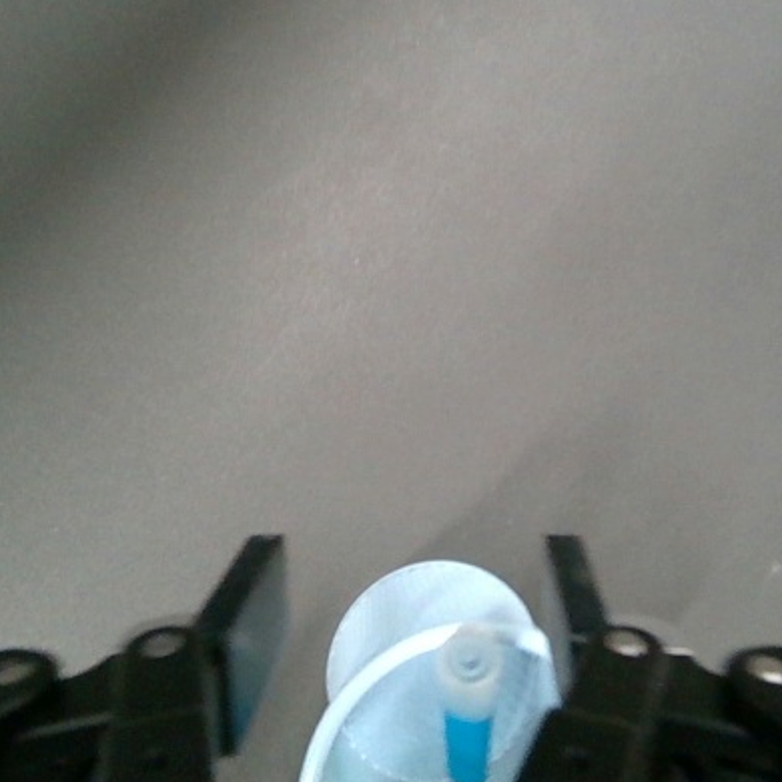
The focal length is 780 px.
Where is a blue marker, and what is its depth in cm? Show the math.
Position in the image: (472, 654)
Opposite edges: (443, 703), (493, 708)
Apparent size = √((493 - 443)² + (708 - 703)²) = 50 px
True size ≈ 1.3 cm
Depth = focal length × true size / apparent size = 780 × 1.3 / 50 = 20.3 cm
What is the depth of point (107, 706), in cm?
10.6
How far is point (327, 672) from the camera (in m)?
0.287
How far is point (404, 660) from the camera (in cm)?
20.7
